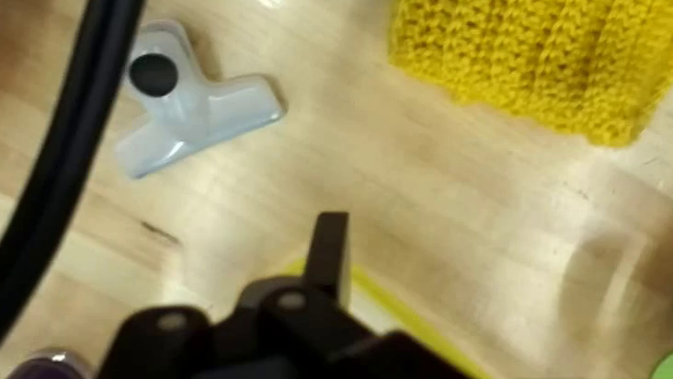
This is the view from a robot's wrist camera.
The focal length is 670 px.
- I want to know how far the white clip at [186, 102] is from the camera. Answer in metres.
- 0.337 m
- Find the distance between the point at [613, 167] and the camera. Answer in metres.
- 0.362 m
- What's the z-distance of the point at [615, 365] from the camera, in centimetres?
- 39.1 cm
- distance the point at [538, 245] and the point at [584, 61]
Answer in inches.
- 4.7 in
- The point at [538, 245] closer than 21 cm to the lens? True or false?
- false
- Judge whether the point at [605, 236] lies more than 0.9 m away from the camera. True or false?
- false
